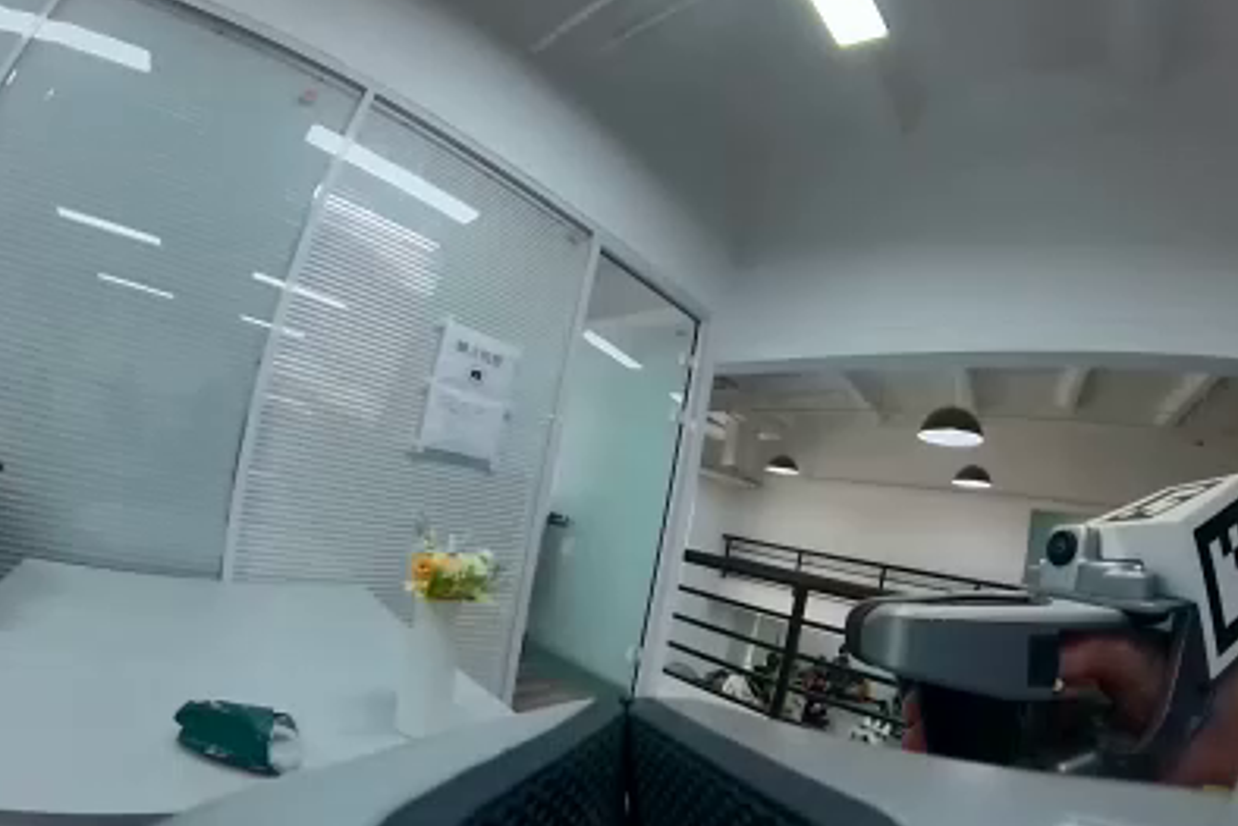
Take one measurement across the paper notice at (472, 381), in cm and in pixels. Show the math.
True size ~ 48.6 cm
Opposite edges: (454, 458), (484, 336)
Size in the image = sqrt((484 - 454)**2 + (458 - 336)**2) = 126 px
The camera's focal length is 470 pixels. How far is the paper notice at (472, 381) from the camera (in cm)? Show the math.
Depth = focal length * true size / size in the image = 470 * 48.6 / 126 = 181.3 cm
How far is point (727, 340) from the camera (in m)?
2.970
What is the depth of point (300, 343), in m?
1.277
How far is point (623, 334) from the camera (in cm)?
273.1
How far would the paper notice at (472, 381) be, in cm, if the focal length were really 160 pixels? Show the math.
Depth = focal length * true size / size in the image = 160 * 48.6 / 126 = 61.7 cm
